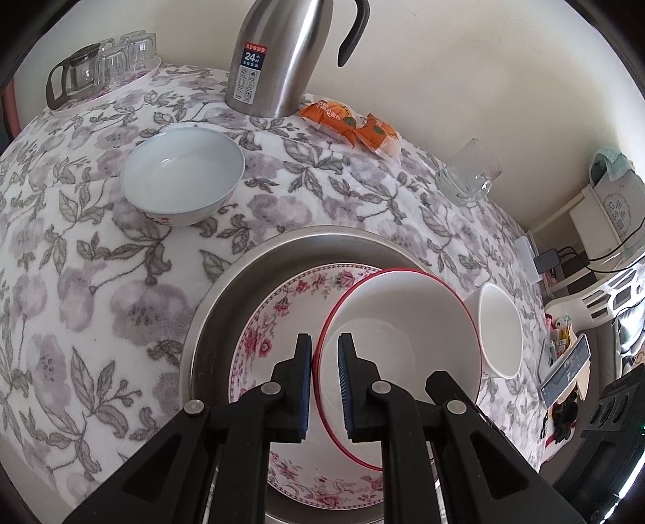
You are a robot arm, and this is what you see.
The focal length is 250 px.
Q1. Find the distance between the surface at x=219, y=372 and the camera. I need it in centimetres. A rough figure will do. Spell it out.
A1. twelve centimetres

Q2. Between the surface at x=277, y=233 and the surface at x=219, y=372, what's the distance, in centimetres? A rough figure will do. Spell it out.
A2. fifteen centimetres

Q3. please estimate depth for the surface at x=277, y=233
I need it in centimetres. A rough figure will do. Spell it out.
A3. twenty-four centimetres

Q4. Who's closer to the camera, the surface at x=345, y=369 or the surface at x=190, y=351?
A4. the surface at x=345, y=369

